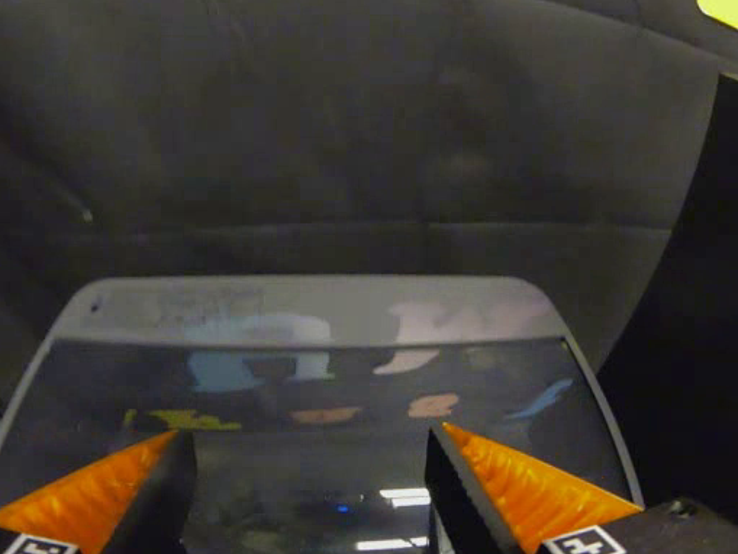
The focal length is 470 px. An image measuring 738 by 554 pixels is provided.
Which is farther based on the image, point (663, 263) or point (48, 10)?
point (48, 10)

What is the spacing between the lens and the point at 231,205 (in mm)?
592

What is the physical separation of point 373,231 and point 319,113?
20.4 cm

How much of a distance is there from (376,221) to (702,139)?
62.4 cm

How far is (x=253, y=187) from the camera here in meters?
0.584

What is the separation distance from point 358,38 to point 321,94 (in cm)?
9.2

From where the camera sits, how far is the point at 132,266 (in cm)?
61.9

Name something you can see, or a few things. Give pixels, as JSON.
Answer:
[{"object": "glass lid", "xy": [300, 395]}]

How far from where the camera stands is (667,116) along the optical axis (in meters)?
0.627

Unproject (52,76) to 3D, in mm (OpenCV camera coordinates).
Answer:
(-369, -274, 424)

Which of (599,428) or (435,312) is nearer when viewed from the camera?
(599,428)

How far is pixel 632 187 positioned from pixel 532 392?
1.960ft

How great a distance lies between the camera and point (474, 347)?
0.299m

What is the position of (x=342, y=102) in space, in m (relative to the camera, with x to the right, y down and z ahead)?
(-0.027, -0.242, 0.539)

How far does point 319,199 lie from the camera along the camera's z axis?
61.4cm

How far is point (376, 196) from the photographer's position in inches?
24.70

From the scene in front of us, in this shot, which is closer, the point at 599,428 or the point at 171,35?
the point at 599,428

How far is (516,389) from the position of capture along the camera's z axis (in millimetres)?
279
